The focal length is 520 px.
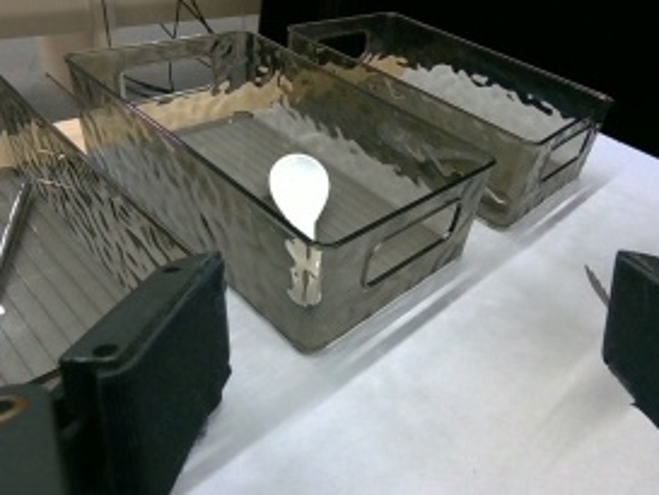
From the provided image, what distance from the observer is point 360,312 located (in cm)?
29.2

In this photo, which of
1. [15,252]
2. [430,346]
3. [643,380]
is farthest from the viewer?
[15,252]

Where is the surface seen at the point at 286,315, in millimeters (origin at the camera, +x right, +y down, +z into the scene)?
(-22, 35, 277)

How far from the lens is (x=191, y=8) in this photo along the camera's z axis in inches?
66.46

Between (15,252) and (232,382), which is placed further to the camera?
(15,252)

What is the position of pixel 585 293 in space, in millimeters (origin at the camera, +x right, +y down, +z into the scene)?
(175, 31, 343)

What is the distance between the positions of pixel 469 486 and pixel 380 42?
1.569ft

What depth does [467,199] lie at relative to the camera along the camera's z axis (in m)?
0.312

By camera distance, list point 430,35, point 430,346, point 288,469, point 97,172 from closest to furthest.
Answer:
1. point 288,469
2. point 97,172
3. point 430,346
4. point 430,35

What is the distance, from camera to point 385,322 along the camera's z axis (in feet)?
1.002

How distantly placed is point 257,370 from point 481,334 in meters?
0.132

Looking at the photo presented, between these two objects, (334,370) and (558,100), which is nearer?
(334,370)

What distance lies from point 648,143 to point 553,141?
65.5 centimetres

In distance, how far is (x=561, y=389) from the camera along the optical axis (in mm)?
278

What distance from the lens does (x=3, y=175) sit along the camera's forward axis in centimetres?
37.6

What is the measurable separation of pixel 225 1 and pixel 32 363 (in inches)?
68.45

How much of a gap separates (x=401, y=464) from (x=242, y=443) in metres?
0.073

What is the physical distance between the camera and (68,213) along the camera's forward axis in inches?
12.87

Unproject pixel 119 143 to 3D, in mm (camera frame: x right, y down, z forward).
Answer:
(-136, -68, 352)

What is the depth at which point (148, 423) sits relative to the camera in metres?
0.070

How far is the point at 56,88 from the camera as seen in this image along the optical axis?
1.600 meters

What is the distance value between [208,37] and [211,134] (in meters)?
0.078

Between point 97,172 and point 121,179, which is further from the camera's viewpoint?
point 121,179
